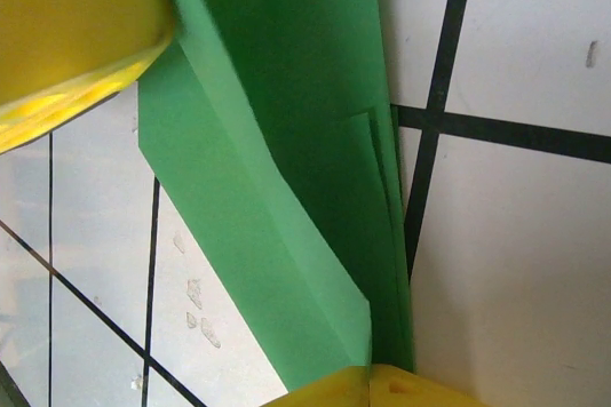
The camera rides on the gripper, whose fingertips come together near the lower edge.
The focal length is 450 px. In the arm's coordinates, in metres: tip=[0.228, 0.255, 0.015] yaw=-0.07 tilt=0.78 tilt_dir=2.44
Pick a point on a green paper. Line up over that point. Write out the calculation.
Green paper: pixel (268, 142)
Spot straight below the gripper: (384, 382)
Error right in the picture: about -0.018 m
Error up in the picture: about 0.052 m
Picture right, in the arm's axes = (cos(yaw), sin(yaw)) = (cos(-0.07), sin(-0.07)) = (0.998, -0.070)
Picture up, in the arm's axes = (-sin(yaw), cos(yaw)) = (0.070, 0.998)
Move = error right * picture right + error up * picture up = -0.018 * (0.998, -0.070) + 0.052 * (0.070, 0.998) = (-0.014, 0.053) m
Target = tip + move = (0.228, 0.255) + (-0.014, 0.053) = (0.214, 0.308) m
Distance to move = sqrt((-0.014)^2 + 0.053^2) = 0.055 m
Lined up before the move (within 0.02 m)? 0.055 >= 0.02, so no
